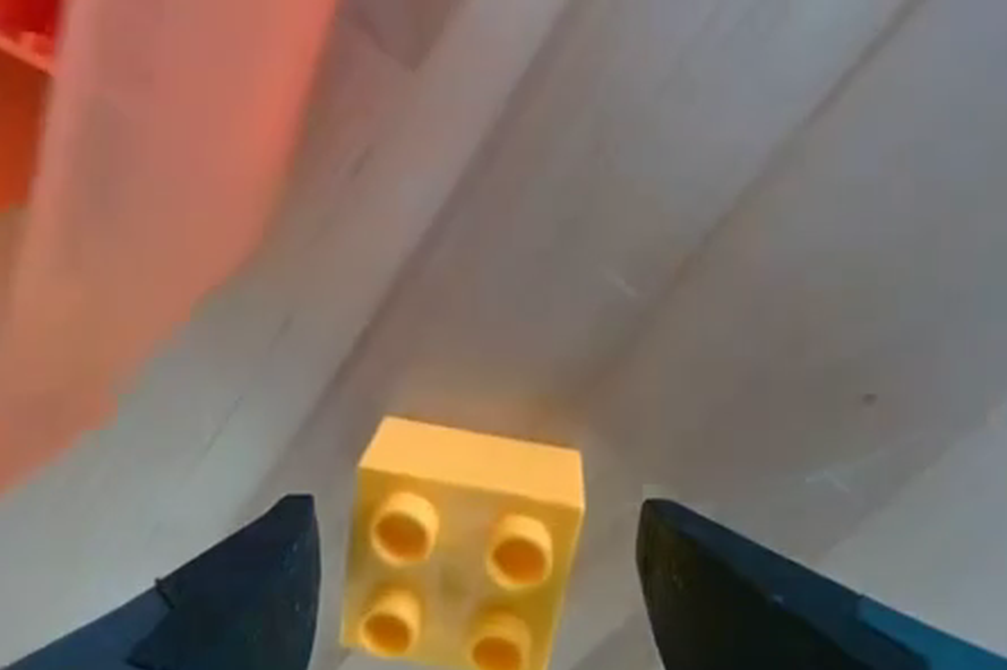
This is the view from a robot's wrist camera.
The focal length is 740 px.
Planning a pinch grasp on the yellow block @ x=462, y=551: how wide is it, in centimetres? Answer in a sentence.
The yellow block @ x=462, y=551 measures 3.0 cm across.
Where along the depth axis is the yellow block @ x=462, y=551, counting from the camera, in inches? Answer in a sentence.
The distance between the lens and the yellow block @ x=462, y=551 is 4.0 in.
